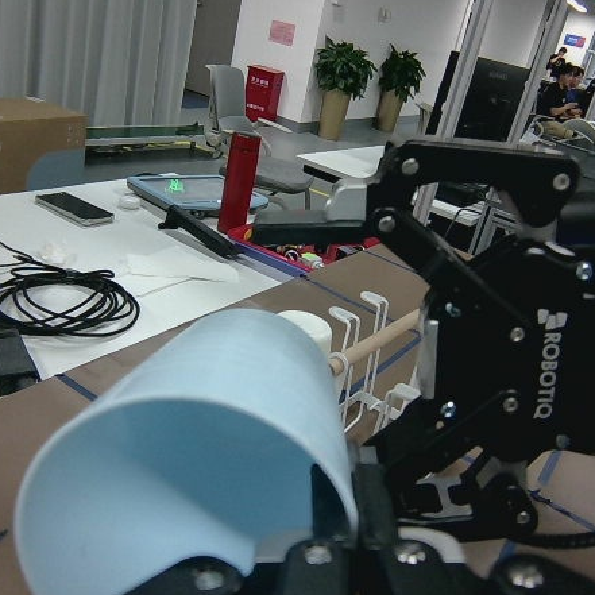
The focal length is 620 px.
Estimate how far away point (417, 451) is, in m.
0.211
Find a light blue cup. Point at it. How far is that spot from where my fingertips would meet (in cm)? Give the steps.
Where the fingertips would meet: at (356, 502), depth ≈ 16.0 cm
Light blue cup: at (189, 460), depth ≈ 18.8 cm
Ahead = object depth - fingertip depth = 18.8 - 16.0 = 2.8 cm
Right of the fingertips ≈ -4.8 cm
Down from the fingertips ≈ -0.2 cm
Total distance = √(ahead² + right² + down²) = √(2.8² + (-4.8)² + (-0.2)²) = 5.6 cm
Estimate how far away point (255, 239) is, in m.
0.200
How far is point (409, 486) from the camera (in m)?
0.217
